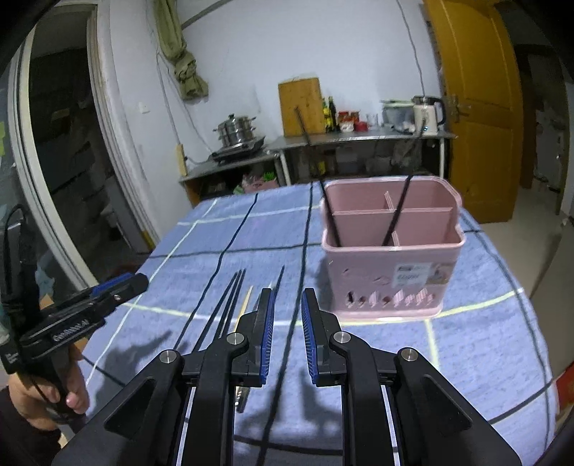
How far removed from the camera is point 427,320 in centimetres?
21.2

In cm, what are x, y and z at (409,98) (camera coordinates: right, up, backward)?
(92.2, 105.7, -118.6)

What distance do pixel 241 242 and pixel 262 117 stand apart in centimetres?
142.9

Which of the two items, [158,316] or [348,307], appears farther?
[158,316]

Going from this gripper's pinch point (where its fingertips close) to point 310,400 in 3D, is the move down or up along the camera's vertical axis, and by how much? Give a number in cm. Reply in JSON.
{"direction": "down", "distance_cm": 12.1}

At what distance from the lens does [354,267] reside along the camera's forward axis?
20.5 cm

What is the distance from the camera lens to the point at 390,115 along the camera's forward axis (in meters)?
1.199

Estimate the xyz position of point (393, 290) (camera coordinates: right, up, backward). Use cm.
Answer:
(11.4, -5.2, -21.0)

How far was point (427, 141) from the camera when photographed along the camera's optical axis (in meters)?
1.250

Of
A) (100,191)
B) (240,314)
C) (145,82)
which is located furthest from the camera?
(100,191)

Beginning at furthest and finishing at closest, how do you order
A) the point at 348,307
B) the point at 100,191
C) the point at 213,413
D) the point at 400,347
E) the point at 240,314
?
the point at 100,191 > the point at 240,314 > the point at 348,307 > the point at 400,347 > the point at 213,413

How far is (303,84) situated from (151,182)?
48.05 inches

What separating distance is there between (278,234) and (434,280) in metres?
0.308

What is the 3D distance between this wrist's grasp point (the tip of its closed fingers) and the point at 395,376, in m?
0.079

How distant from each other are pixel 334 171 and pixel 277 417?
5.169 ft

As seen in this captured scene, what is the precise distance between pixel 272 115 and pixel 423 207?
1.576 m

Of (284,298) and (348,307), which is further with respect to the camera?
(284,298)

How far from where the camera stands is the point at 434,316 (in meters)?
0.212

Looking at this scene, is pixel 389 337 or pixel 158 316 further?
pixel 158 316

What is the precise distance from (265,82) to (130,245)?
2017 mm

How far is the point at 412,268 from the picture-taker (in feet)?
0.611

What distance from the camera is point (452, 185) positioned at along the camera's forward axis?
115.8 cm

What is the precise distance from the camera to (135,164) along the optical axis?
1.046m

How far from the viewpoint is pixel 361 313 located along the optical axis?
24.3 cm

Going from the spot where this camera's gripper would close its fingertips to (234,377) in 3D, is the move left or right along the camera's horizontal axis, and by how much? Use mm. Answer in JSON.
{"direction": "left", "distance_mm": 18}

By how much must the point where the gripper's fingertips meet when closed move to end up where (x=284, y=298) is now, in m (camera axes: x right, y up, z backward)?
(-0.002, -0.043, -0.174)

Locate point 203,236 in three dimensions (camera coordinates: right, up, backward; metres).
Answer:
(-0.197, 0.012, -0.512)
